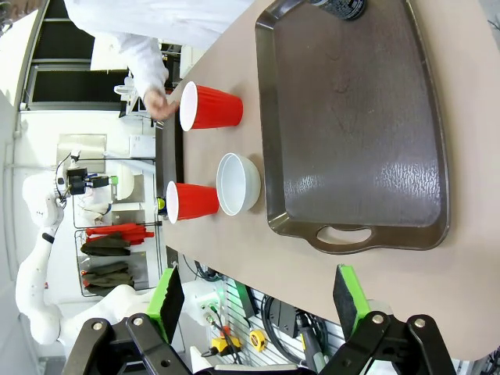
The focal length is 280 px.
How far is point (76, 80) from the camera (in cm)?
350.7
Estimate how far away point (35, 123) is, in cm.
318.9
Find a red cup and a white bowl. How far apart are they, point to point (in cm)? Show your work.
Red cup: pixel (207, 108), depth: about 49.9 cm
White bowl: pixel (247, 191), depth: about 46.3 cm
Difference across the image: about 16.8 cm
Depth difference = 49.9 - 46.3 = 3.6 cm
Distance = sqrt(difference across the image^2 + depth difference^2) = sqrt(16.8^2 + 3.6^2) = 17.2 cm
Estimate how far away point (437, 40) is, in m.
0.21
